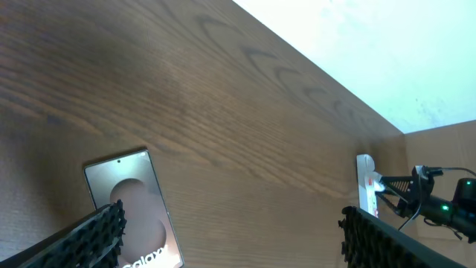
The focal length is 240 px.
Query: What is the remaining forward travel for the fingers to reach the phone? Tell me briefly.
Result: Still 0.179 m.
Query: For the phone, what's the left/right correction for the gripper? Tell me briefly.
Result: Approximately 0.150 m to the left.
